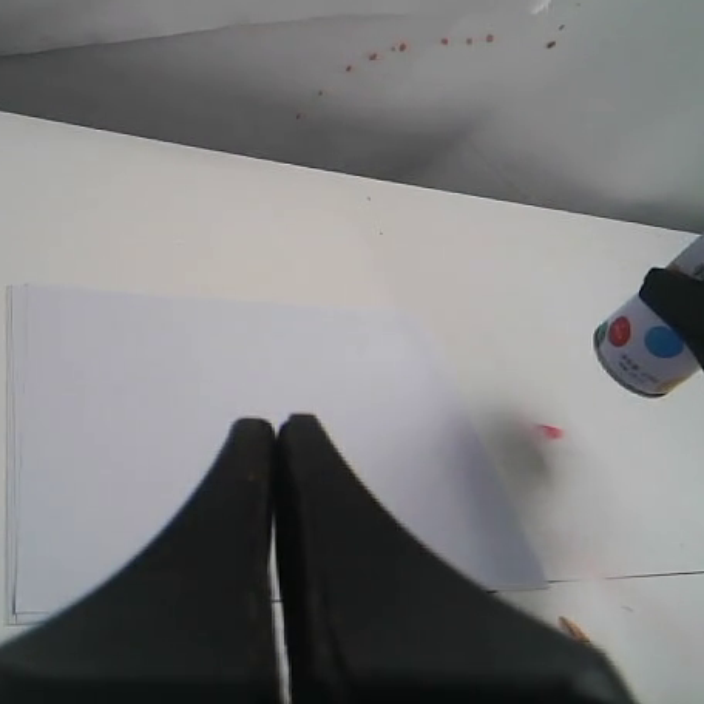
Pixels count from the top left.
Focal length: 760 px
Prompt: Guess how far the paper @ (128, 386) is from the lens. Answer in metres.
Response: About 0.448 m

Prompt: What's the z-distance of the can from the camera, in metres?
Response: About 0.454 m

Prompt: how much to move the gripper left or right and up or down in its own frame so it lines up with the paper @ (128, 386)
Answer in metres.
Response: Left 0.085 m / down 0.133 m

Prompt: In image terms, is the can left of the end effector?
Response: No

